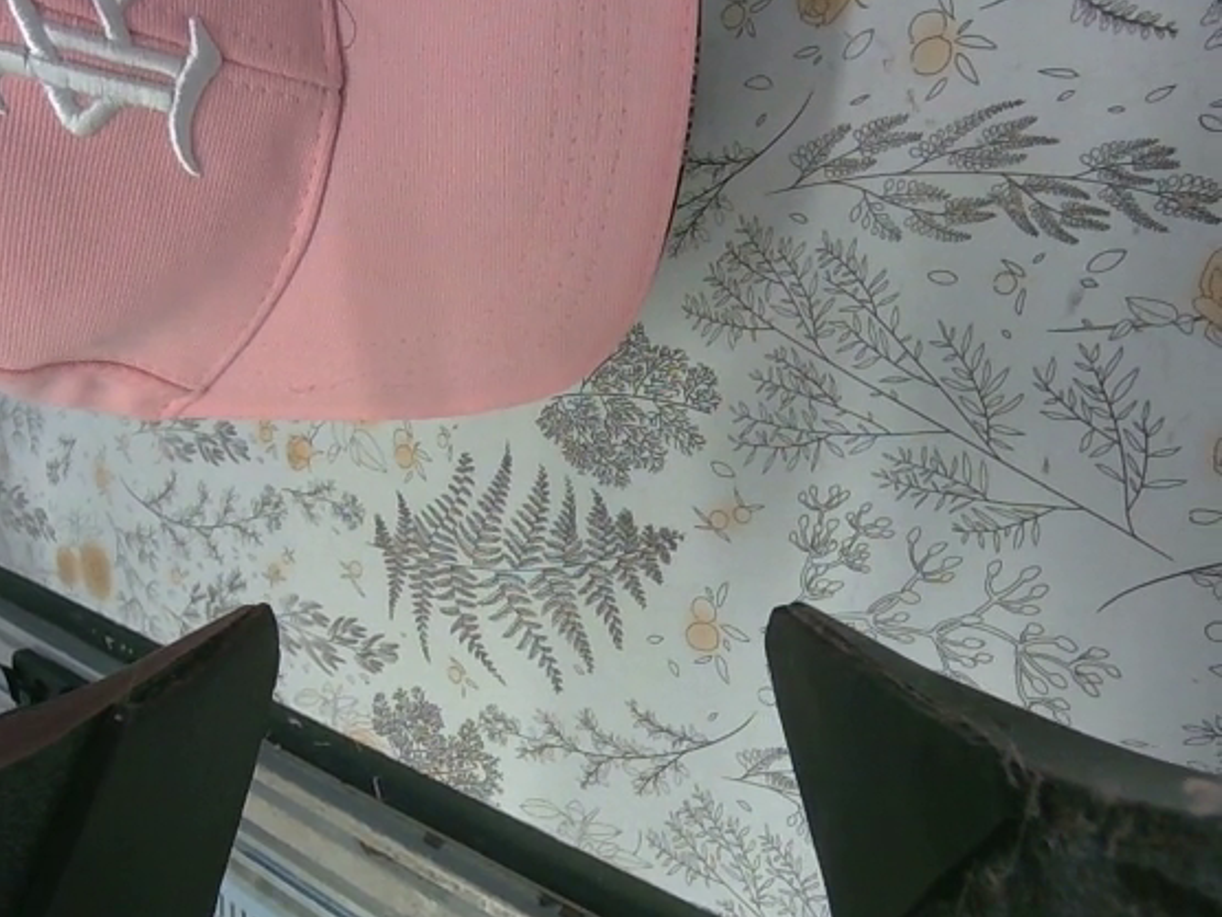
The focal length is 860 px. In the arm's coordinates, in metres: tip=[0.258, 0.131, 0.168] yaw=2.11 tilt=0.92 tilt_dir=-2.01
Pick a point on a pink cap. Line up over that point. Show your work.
Pink cap: pixel (130, 192)
Spot straight below the gripper: (825, 503)
Offset right in the image ≈ -0.086 m
Offset up in the image ≈ 0.080 m
Image right, in the arm's axes = (cos(yaw), sin(yaw)) = (cos(2.11), sin(2.11)) = (-0.513, 0.858)
Image up, in the arm's axes = (-sin(yaw), cos(yaw)) = (-0.858, -0.513)
Move = offset right × image right + offset up × image up = -0.086 × (-0.513, 0.858) + 0.080 × (-0.858, -0.513) = (-0.025, -0.115) m
Goal = tip + move = (0.258, 0.131) + (-0.025, -0.115) = (0.233, 0.016) m
Distance to move = √((-0.025)² + (-0.115)²) = 0.118 m
Lined up before the move (within 0.02 m)? 0.118 ≥ 0.02, so no
